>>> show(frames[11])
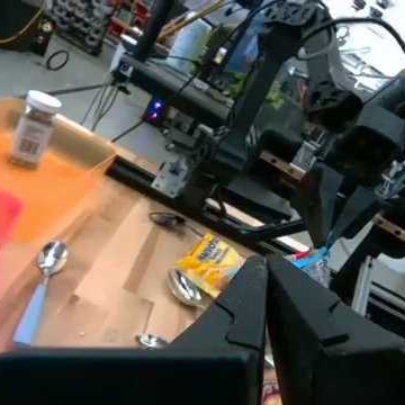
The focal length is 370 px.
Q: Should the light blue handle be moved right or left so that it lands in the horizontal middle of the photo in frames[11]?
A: right
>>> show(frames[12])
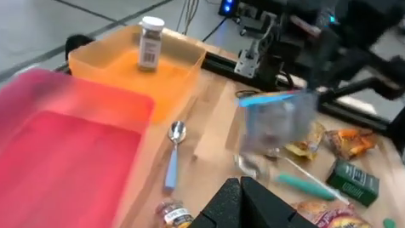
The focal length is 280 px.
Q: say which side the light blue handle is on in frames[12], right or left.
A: right
